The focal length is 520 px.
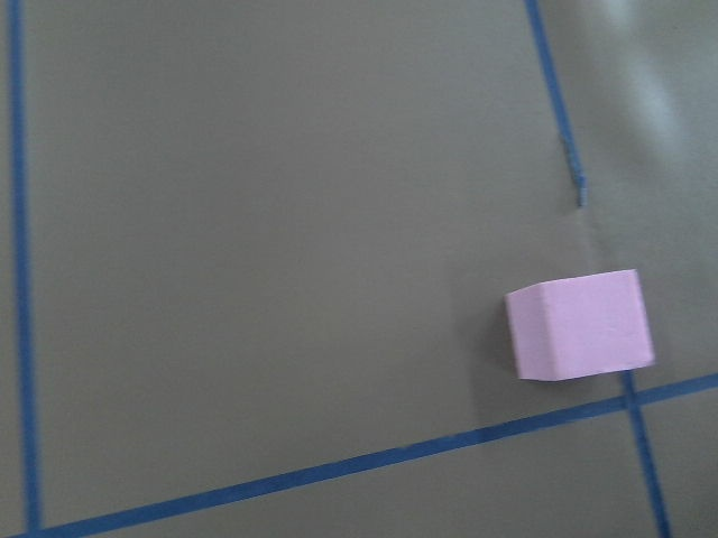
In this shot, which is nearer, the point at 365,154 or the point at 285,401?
the point at 285,401

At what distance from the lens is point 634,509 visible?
35.8 cm

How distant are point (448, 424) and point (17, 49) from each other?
41.2 cm

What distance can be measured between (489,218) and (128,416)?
28.6 centimetres

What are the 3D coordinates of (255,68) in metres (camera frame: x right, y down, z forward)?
(-0.079, -0.153, 0.394)

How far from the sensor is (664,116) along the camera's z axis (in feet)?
1.370

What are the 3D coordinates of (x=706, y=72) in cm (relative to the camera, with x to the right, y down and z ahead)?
(28.7, -16.6, 42.9)

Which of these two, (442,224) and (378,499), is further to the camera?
(442,224)

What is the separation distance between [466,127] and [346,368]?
204 mm

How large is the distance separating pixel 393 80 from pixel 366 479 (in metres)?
0.292

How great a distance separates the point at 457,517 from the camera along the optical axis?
347mm

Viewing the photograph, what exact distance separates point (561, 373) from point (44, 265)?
0.343 metres

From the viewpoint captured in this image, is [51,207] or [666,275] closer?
[51,207]

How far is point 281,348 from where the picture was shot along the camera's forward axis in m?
0.357

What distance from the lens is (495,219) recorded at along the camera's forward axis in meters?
0.389

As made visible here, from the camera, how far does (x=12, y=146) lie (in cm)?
36.6

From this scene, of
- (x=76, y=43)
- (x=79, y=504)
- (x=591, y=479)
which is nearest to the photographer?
(x=79, y=504)

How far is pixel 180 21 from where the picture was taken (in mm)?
395

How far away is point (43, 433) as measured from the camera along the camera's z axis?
0.333 meters

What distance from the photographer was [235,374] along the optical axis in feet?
1.150

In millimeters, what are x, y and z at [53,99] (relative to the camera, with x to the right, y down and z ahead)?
(-221, -125, 375)

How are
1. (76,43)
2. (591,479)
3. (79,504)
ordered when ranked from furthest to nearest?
(76,43), (591,479), (79,504)

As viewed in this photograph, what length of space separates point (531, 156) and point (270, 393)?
261 mm
